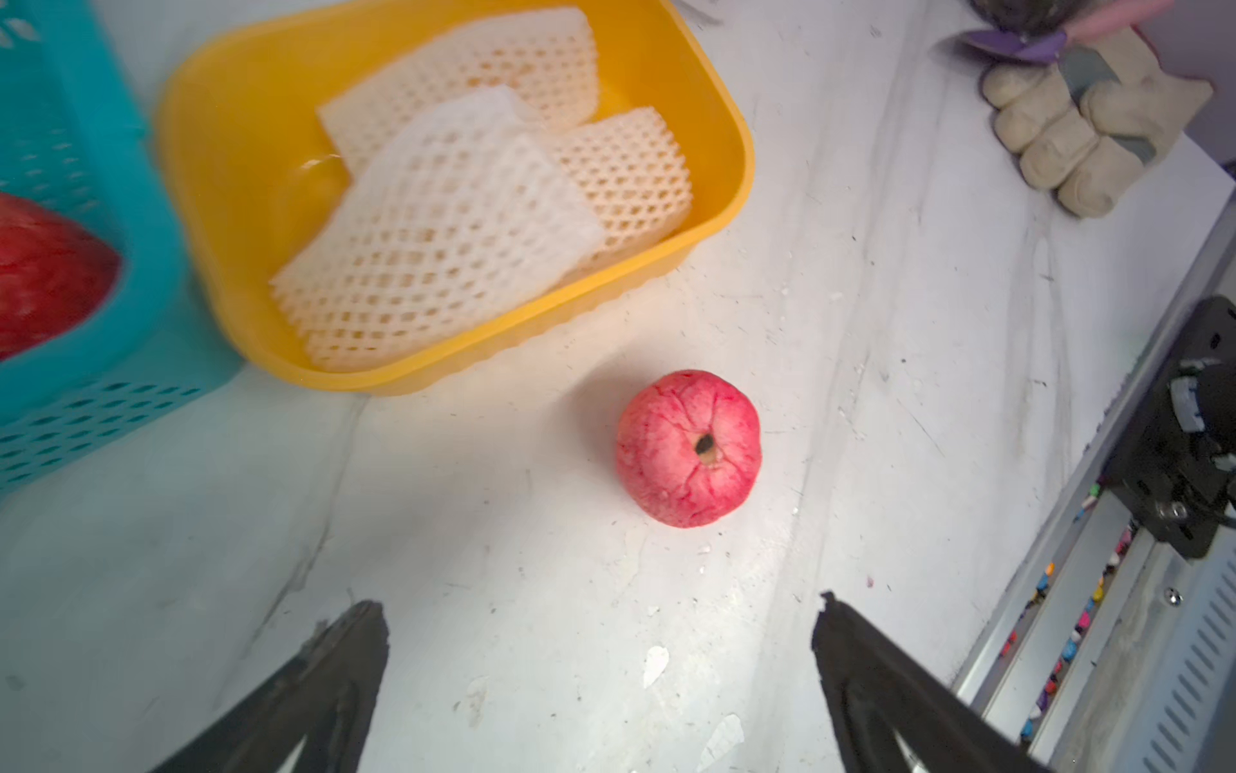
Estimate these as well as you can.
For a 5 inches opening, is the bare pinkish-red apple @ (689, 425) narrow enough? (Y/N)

Y

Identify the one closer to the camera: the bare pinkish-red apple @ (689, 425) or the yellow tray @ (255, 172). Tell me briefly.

The bare pinkish-red apple, I think.

